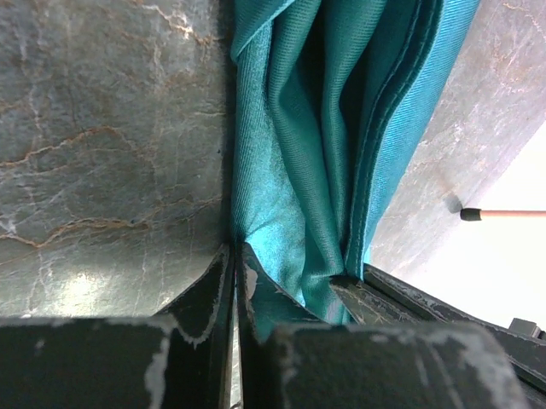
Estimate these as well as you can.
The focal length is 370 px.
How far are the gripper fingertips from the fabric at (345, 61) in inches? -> The straight-line distance between the gripper tips and the fabric at (345, 61) is 3.2 in.
